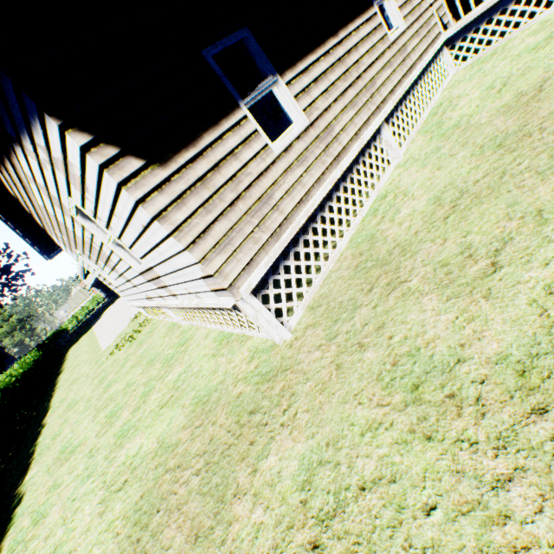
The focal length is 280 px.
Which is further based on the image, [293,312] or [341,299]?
[293,312]

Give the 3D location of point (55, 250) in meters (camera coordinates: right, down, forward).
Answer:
(-9.14, -1.09, 11.45)

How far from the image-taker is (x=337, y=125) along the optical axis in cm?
509

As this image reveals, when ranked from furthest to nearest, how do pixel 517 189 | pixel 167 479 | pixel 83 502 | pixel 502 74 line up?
1. pixel 502 74
2. pixel 83 502
3. pixel 167 479
4. pixel 517 189

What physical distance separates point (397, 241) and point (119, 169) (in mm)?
3684

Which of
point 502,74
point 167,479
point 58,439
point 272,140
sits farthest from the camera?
point 272,140

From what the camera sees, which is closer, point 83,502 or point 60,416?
point 83,502

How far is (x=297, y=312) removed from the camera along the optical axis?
4.28 m

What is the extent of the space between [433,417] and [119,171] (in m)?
3.72

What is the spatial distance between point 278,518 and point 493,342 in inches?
89.2

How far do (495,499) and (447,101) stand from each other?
334 inches

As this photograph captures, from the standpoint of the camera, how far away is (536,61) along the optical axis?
5.33 meters

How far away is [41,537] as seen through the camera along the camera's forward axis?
4645mm

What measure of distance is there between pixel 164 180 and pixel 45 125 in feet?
4.01

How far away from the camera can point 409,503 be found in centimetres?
181

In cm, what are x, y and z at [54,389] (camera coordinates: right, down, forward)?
(-1262, 637, 1574)

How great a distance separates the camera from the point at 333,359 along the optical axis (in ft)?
10.5

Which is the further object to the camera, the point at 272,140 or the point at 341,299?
the point at 272,140

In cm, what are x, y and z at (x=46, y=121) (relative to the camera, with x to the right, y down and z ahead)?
(-232, -156, 279)

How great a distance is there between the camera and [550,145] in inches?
133

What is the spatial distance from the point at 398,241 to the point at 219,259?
8.41ft

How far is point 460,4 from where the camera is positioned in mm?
9227

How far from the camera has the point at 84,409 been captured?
8.65 metres
